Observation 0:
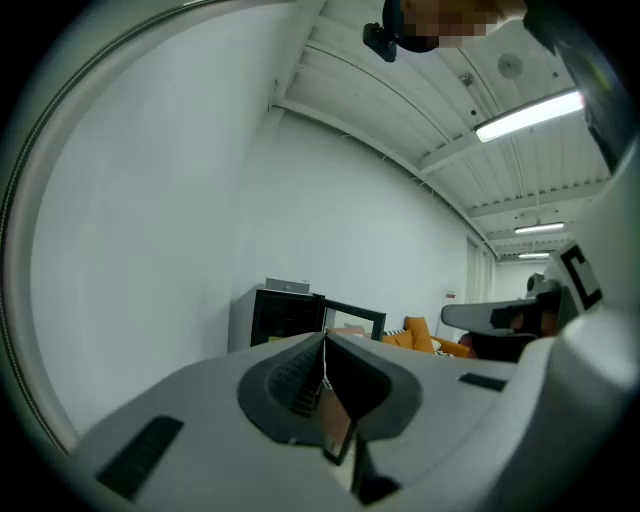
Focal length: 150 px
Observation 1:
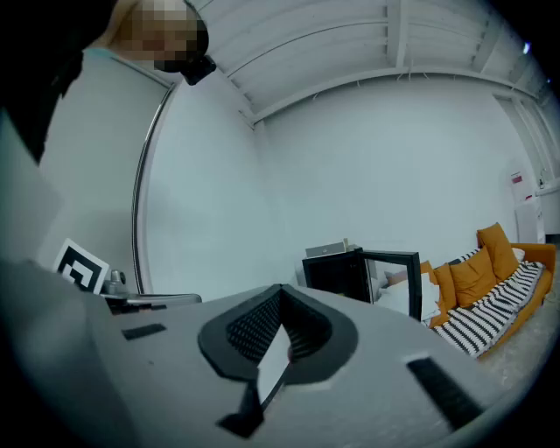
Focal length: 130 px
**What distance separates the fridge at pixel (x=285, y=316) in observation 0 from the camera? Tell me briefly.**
Close to 2.7 feet.

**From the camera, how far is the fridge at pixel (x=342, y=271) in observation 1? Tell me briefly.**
Around 2.6 feet.

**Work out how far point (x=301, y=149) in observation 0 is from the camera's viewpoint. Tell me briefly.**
That's 4.3 feet.

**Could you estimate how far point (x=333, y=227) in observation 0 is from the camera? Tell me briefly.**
4.4 feet, roughly.

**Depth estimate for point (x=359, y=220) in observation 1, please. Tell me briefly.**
About 3.3 feet.

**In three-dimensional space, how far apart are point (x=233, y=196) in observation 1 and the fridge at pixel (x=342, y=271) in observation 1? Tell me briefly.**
3.0 feet or so.

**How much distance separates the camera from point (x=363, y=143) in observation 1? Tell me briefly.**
Roughly 3.4 feet.

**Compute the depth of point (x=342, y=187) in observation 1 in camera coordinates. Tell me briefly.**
It's roughly 3.6 feet from the lens.

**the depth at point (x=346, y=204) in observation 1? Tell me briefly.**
Around 3.5 feet.

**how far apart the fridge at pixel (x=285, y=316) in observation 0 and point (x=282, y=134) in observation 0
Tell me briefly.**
The distance is about 5.4 feet.

